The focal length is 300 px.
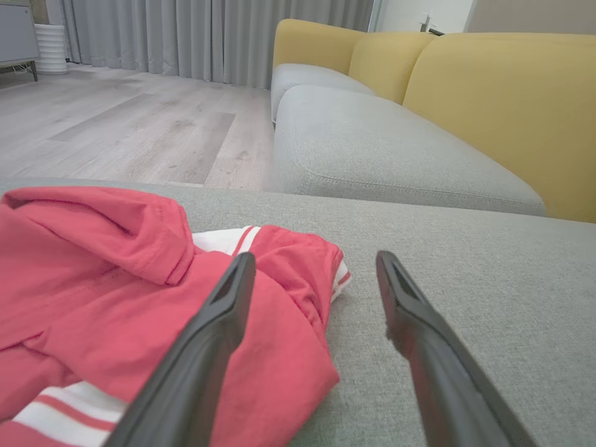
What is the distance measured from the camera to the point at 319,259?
0.184 m

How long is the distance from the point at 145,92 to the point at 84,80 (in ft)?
1.753

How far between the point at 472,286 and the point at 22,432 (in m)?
0.266

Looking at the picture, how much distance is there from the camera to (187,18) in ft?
9.884

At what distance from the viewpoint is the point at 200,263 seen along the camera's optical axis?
0.572 feet

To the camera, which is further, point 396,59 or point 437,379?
point 396,59

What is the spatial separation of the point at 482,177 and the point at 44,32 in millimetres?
3164

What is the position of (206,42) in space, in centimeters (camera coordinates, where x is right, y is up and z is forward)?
(-91.3, 181.5, 312.6)

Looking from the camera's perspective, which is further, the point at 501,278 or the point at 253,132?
the point at 253,132

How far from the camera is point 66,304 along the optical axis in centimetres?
14.8

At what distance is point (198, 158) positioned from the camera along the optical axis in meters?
1.400

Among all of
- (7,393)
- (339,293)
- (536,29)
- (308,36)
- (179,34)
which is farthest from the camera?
(179,34)

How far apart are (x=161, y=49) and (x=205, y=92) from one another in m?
0.920

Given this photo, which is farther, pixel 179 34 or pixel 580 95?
pixel 179 34

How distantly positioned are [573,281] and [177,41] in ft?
12.150

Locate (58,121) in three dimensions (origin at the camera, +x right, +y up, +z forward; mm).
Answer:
(-1214, 519, 1581)

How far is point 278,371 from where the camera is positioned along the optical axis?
0.123m

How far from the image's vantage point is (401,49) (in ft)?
5.120

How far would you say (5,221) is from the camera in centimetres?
15.8

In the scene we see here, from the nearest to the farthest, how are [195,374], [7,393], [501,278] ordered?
[195,374], [7,393], [501,278]

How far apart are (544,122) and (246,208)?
790mm

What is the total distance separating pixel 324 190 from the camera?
1.774 ft

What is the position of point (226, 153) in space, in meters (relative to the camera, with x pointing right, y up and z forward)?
(-0.342, 0.335, 1.492)
